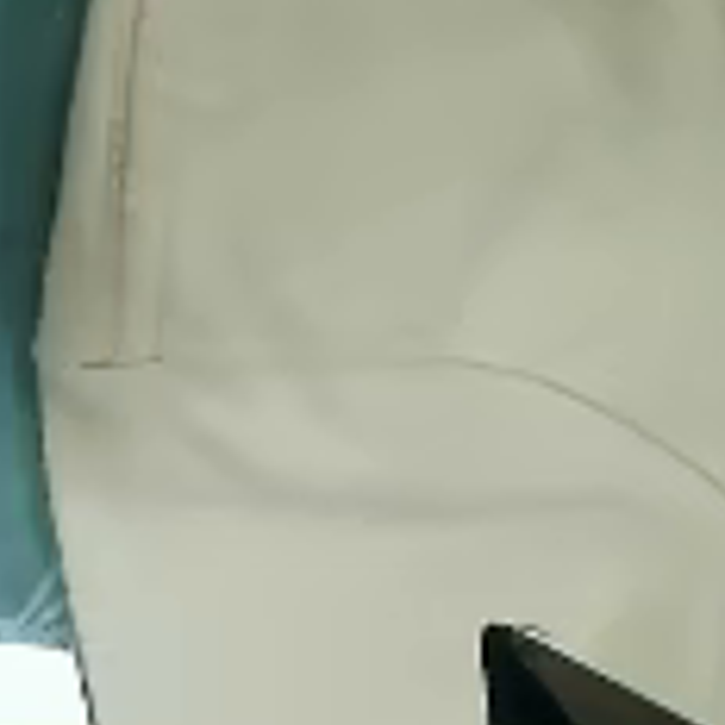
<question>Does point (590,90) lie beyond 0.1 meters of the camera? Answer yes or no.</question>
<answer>Yes</answer>
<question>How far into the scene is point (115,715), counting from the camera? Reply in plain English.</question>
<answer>It's about 0.248 meters away.</answer>
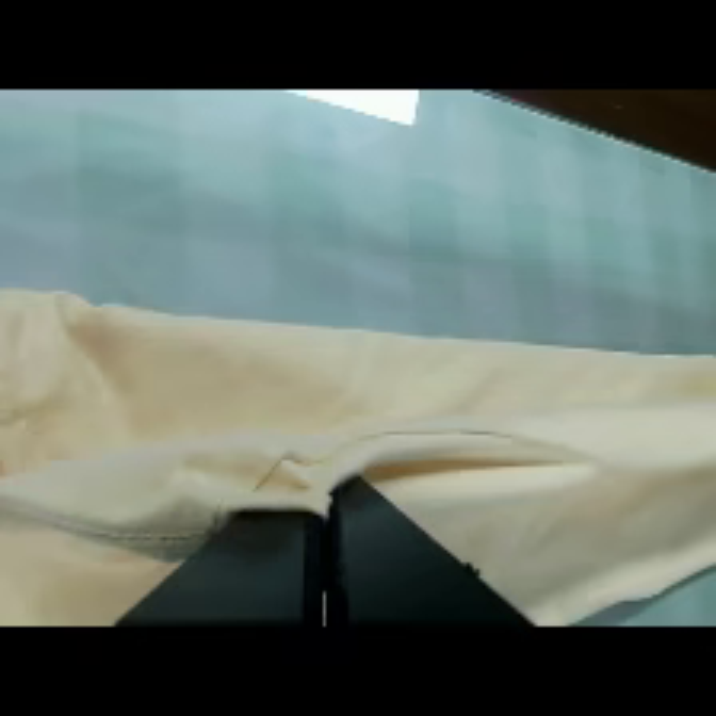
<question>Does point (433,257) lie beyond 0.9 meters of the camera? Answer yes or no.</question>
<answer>No</answer>
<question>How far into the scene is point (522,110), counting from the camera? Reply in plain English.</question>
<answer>It's about 0.433 meters away.</answer>
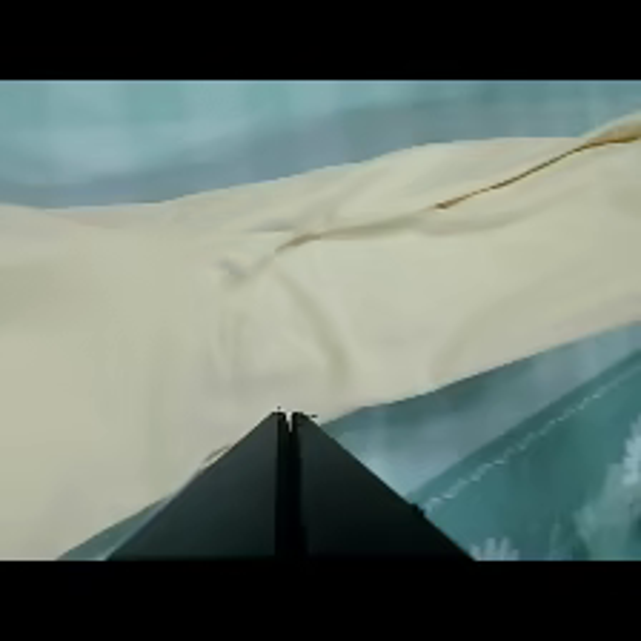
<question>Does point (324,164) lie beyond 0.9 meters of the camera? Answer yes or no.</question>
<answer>No</answer>
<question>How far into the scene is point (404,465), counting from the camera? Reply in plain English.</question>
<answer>It's about 0.474 meters away.</answer>
